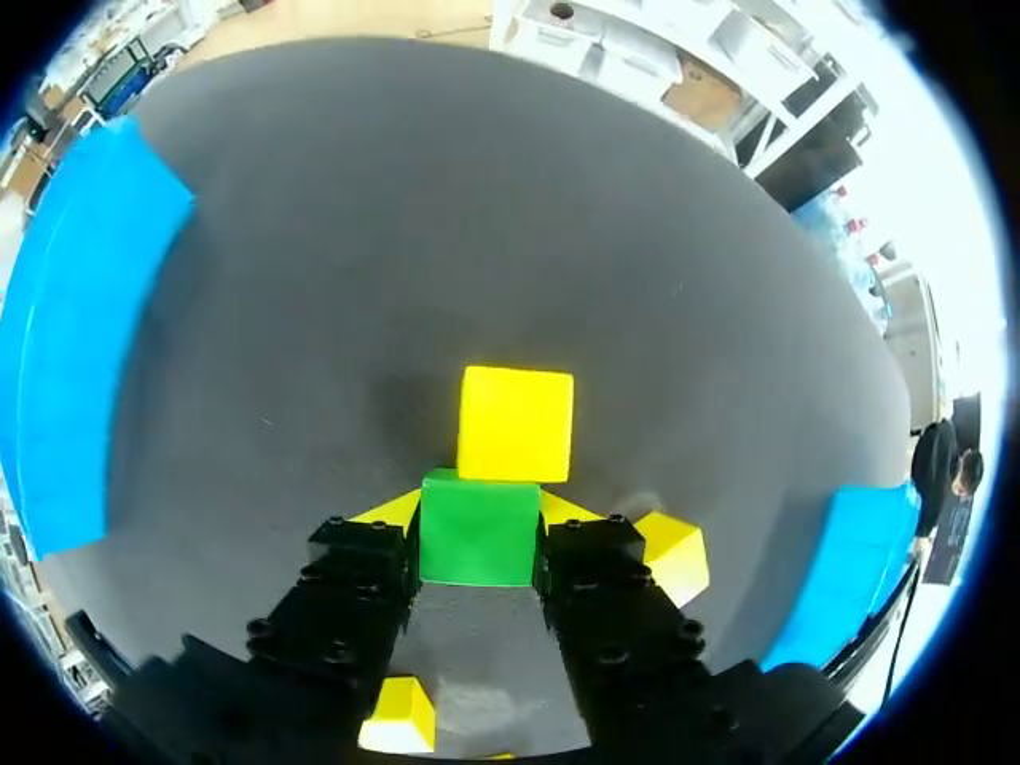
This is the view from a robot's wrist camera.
<question>Is the green cube at x=480, y=525 down or up from the yellow cube at x=515, y=410, going by the image?</question>
<answer>Down</answer>
<question>Assess: is the yellow cube at x=515, y=410 narrow enough for a finger spread of 1 centimetre?</question>
<answer>Nope</answer>
